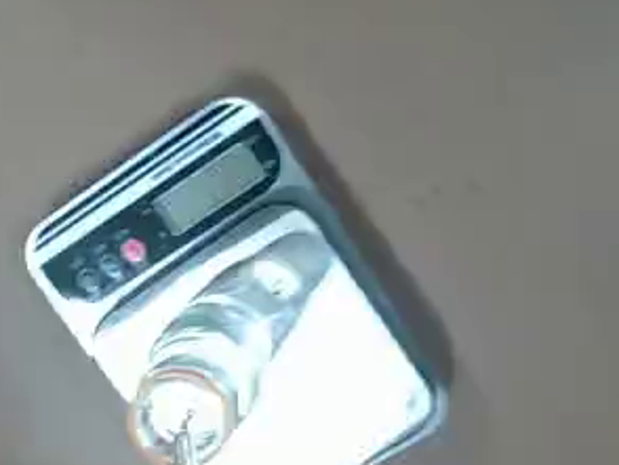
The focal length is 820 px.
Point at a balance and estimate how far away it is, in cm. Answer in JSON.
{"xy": [203, 270], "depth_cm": 41.7}
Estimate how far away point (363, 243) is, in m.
0.430
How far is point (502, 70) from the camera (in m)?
0.402
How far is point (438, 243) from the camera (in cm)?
42.6
